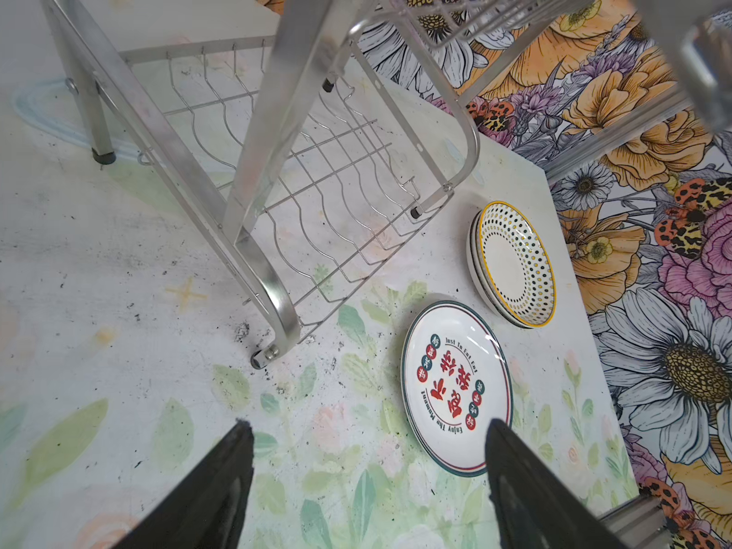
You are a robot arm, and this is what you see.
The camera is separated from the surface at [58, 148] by 26.7 cm.
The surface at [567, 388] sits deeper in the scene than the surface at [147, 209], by 27.4 cm.
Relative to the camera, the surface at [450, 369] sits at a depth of 41.4 cm.
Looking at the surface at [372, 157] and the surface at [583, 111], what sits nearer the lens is the surface at [372, 157].
